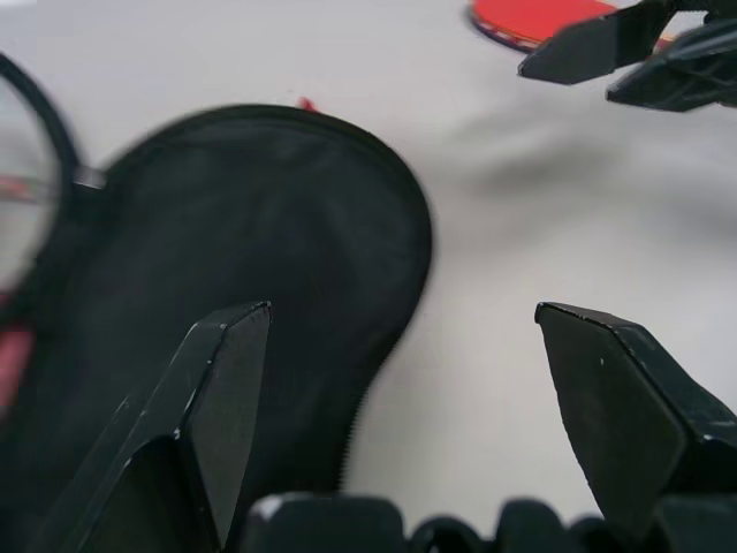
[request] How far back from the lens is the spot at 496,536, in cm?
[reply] 5.6 cm
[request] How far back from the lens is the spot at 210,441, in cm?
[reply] 6.4 cm
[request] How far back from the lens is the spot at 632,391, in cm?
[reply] 6.8 cm
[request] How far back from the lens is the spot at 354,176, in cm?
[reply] 23.9 cm
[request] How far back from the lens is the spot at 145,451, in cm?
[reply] 5.6 cm
